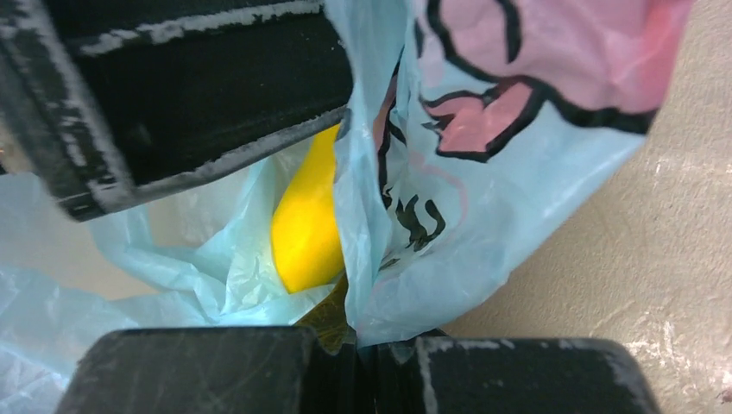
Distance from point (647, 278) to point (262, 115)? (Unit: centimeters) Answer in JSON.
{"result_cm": 12}
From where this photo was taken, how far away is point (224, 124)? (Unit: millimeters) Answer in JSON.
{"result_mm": 68}
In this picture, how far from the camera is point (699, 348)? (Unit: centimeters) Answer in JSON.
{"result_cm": 11}
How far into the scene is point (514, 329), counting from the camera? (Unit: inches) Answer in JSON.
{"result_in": 5}
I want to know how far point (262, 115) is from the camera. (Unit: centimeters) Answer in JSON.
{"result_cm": 7}
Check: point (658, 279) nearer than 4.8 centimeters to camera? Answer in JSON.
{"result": false}
